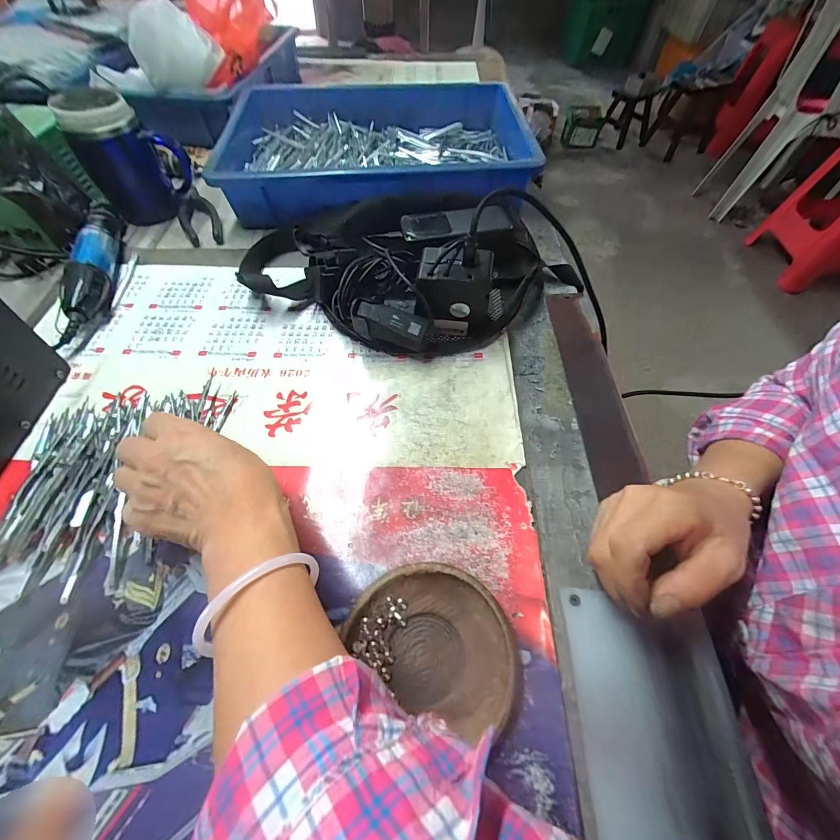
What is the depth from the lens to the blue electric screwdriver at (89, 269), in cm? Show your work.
Edges: (102, 204), (69, 345)
Actual span parallel to the image plane ≈ 17.7 cm
Span in pixels = √((102 − 69)² + (345 − 204)²) = 145 px
Focal length ≈ 360 px
Depth = focal length × actual span ÷ span in pixels = 360 × 17.7 ÷ 145 = 43.9 cm
